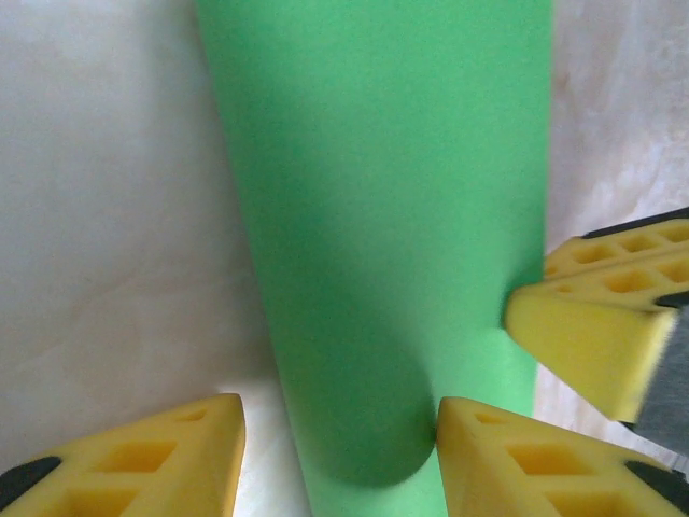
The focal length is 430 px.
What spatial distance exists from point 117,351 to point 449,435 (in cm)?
6.8

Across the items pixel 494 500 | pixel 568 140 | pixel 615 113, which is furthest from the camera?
pixel 615 113

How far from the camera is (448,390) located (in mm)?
111

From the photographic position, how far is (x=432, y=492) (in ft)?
0.370

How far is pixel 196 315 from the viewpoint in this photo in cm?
9.1

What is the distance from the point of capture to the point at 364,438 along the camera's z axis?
100 millimetres

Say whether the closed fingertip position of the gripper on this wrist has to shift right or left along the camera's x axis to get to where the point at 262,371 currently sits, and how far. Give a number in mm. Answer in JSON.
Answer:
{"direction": "left", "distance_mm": 19}

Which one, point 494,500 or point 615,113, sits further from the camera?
point 615,113

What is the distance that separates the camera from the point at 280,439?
0.109m

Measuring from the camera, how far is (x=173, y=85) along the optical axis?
82 mm

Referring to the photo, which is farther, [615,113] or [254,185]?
[615,113]

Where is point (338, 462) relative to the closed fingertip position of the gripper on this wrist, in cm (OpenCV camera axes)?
(-0.1, 1.5, 0.9)

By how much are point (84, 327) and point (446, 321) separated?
7.9cm

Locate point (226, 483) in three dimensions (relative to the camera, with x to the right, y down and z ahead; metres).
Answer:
(-0.022, 0.043, 0.082)

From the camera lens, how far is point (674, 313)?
91mm

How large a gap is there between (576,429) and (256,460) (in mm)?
213

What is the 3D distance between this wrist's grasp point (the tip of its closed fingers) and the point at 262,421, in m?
0.023

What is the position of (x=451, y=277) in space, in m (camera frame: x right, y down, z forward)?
(0.028, 0.004, 0.103)

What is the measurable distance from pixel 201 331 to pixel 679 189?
0.369 m

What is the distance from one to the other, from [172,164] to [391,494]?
0.094 metres

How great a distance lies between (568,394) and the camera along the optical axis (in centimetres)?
22.7

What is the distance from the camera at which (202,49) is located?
8.4 cm

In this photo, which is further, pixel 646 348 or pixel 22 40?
pixel 646 348

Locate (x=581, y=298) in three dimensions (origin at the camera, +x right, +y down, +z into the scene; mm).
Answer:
(62, 9, 107)

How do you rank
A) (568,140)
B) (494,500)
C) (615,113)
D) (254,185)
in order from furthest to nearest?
1. (615,113)
2. (568,140)
3. (254,185)
4. (494,500)

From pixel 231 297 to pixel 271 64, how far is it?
1.94 inches

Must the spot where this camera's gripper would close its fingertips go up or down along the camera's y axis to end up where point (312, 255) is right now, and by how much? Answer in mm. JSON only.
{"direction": "up", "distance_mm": 36}
